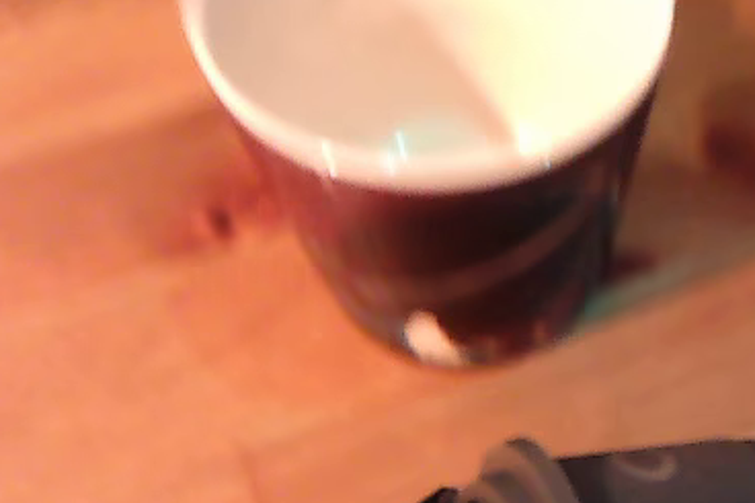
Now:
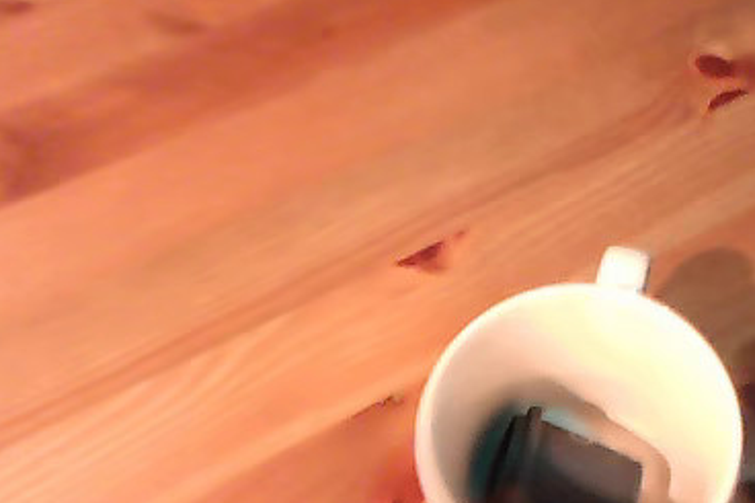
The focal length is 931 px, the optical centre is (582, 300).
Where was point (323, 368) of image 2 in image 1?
[156, 46]
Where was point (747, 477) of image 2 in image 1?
[695, 232]
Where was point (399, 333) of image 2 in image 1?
hidden
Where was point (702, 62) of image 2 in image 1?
out of view
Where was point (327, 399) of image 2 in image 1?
[153, 81]
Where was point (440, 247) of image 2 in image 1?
out of view
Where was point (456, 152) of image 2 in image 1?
out of view
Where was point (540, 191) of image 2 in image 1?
out of view
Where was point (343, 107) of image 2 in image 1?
out of view
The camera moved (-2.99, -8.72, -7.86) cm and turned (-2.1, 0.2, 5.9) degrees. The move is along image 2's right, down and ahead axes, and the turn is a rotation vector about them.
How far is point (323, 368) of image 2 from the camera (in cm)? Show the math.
Same point in image 1: (156, 46)
Lens distortion: small
Corrected for the turn = (156, 46) rotated by (2.1, -0.2, -5.9) degrees = (122, 55)
Disparity in y = 55 - 368 = -313 px
Pixels from centre = 55 - 300 = -245 px
Depth = (focal length × move down - pixels from centre × move ahead) / disparity = (931 × (-8.72) - (-245) × (-7.86)) / (-313) = (-8118.32 - 1925.7) / (-313) = -10044.02 / (-313) = 32.1 cm
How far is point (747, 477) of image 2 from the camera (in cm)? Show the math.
Same point in image 1: (695, 232)
Lens distortion: small
Corrected for the turn = (695, 232) rotated by (2.1, -0.2, -5.9) degrees = (683, 187)
Disparity in y = 187 - 477 = -290 px
Pixels from centre = 187 - 300 = -113 px
Depth = (focal length × move down - pixels from centre × move ahead) / disparity = (931 × (-8.72) - (-113) × (-7.86)) / (-290) = (-8118.32 - 888.18) / (-290) = -9006.5 / (-290) = 31.1 cm
